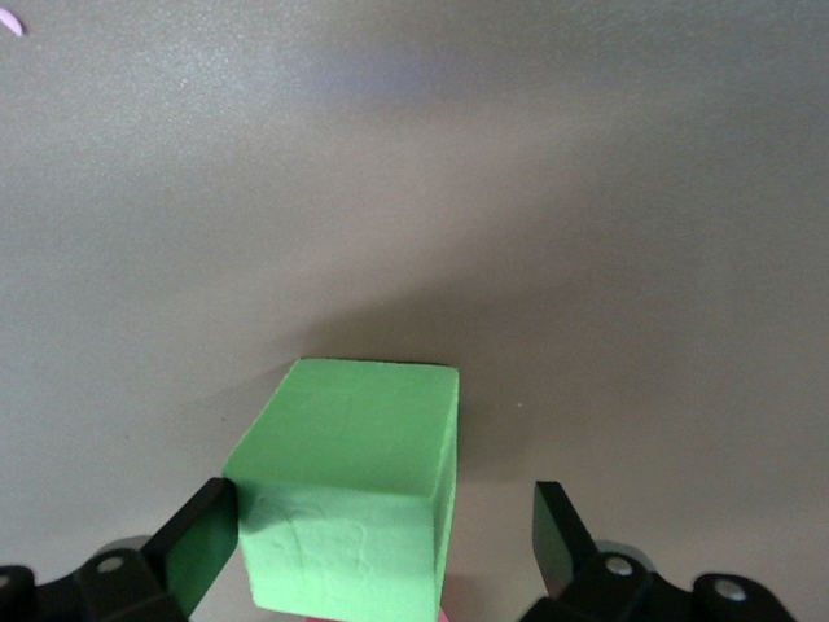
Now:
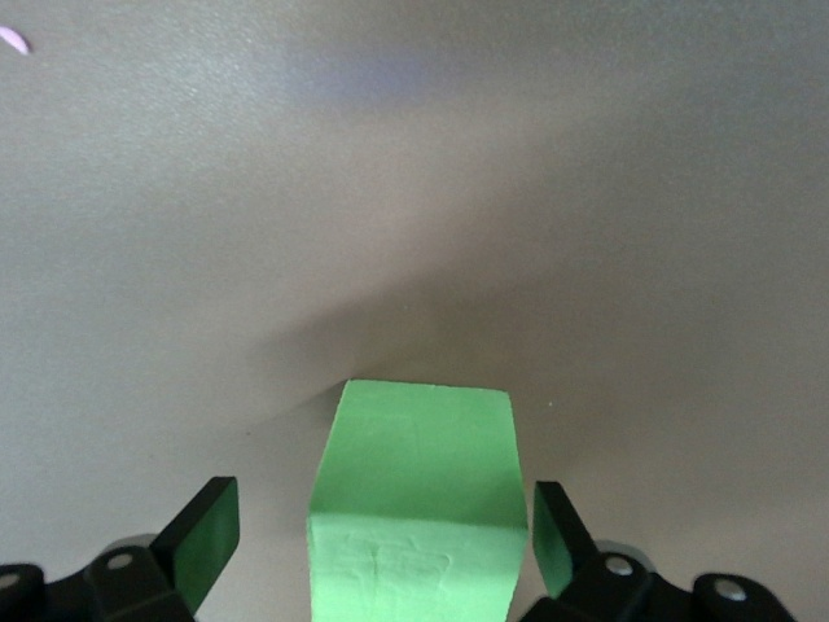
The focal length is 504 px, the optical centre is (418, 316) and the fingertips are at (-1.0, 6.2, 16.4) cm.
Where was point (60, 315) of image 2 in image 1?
[42, 293]
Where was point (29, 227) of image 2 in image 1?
[15, 204]
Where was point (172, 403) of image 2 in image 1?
[149, 385]
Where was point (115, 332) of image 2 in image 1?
[97, 312]
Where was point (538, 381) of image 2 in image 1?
[509, 381]
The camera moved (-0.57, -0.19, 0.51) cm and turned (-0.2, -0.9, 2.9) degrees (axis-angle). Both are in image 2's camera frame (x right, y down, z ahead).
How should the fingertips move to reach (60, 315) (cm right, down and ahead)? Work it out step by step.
In image 1: (42, 293)
Lens distortion: small
Without the rotation = (42, 293) rotated by (0.2, 0.9, -2.9) degrees = (53, 310)
Parallax in x = 53 - 60 = -7 px, too small to triangulate
Depth ~ 16.7 cm
Right of the camera = (x - centre x) * depth / focal length = (60 - 418) * 16.7 / 504 = -11.9 cm
Down from the camera = (y - centre y) * depth / focal length = (315 - 316) * 16.7 / 504 = 0.0 cm
Offset = (right, down, depth) - fingertips = (-11.9, 0.0, 16.7) - (-1.0, 6.2, 16.4) = (-10.9, -6.2, 0.3) cm
Between the fingers? no
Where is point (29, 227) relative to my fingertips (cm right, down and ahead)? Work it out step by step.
In image 1: (15, 204)
Lens distortion: small
Without the rotation = (15, 204) rotated by (0.2, 0.9, -2.9) degrees = (22, 224)
Parallax in x = 22 - 29 = -7 px, too small to triangulate
Depth ~ 15.2 cm
Right of the camera ~ -11.9 cm
Down from the camera ~ -2.7 cm
Offset = (right, down, depth) - fingertips = (-11.9, -2.7, 15.2) - (-1.0, 6.2, 16.4) = (-10.9, -8.9, -1.2) cm
Between the fingers? no
